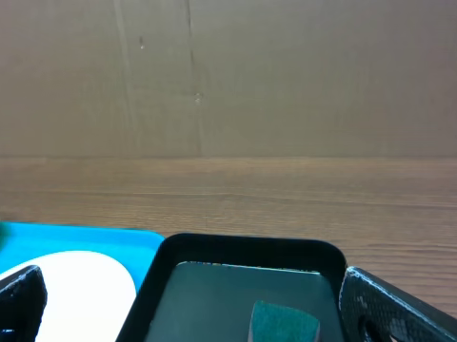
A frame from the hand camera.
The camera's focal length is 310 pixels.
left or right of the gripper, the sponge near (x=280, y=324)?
right
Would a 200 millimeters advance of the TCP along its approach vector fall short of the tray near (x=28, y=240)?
yes
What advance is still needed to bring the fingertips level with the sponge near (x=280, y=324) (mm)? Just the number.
104
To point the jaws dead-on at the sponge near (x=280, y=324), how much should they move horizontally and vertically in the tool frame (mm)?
right by 72 and down by 147
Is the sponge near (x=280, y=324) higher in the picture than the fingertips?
no
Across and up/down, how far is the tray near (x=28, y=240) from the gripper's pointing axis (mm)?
left by 236 and down by 204
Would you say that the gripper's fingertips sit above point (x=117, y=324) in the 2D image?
yes
